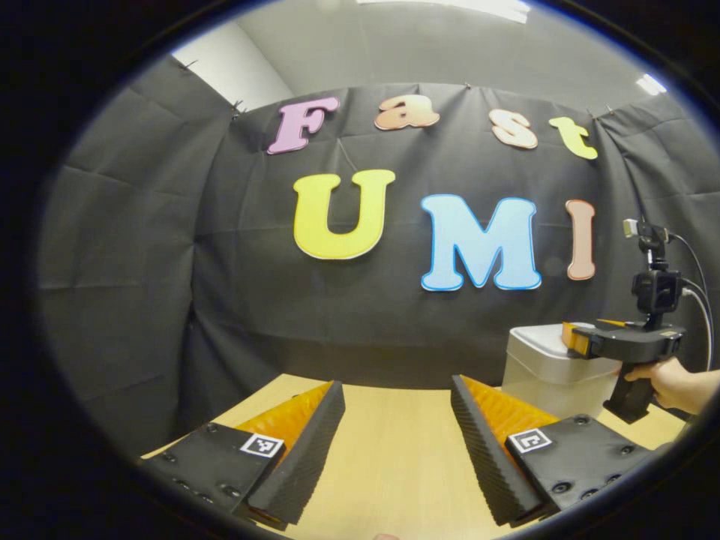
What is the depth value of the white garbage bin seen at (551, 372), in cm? Somewhere near 24.1 cm.
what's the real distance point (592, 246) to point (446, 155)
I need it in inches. About 27.2 in apart.
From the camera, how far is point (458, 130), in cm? Maybe 71.2 cm.
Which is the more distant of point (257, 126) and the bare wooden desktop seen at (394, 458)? The farther one is point (257, 126).
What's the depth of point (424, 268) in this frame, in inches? The depth is 27.9 in.
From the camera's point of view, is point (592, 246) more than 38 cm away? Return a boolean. True
